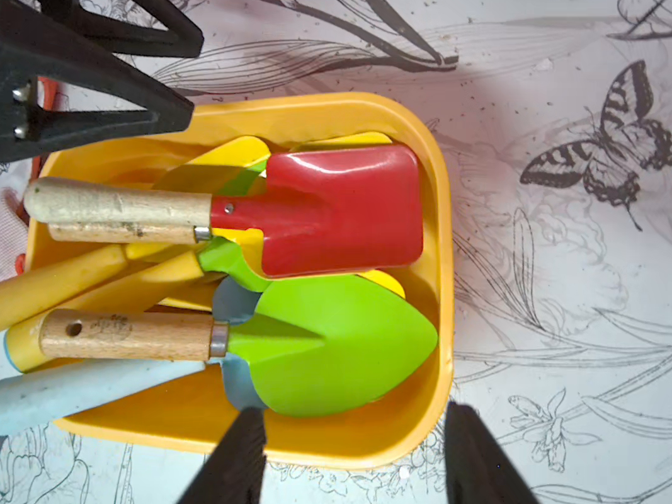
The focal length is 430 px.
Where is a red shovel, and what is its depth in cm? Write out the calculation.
Location: (337, 215)
Edges: (54, 235), (420, 203)
Size in pixels = √((420 − 54)² + (235 − 203)²) = 367 px
Physical size ≈ 19.1 cm
Depth = focal length × physical size ÷ size in pixels = 430 × 19.1 ÷ 367 = 22.4 cm
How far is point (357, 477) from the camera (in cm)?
25.0
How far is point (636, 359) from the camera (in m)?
0.22
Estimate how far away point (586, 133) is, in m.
0.24
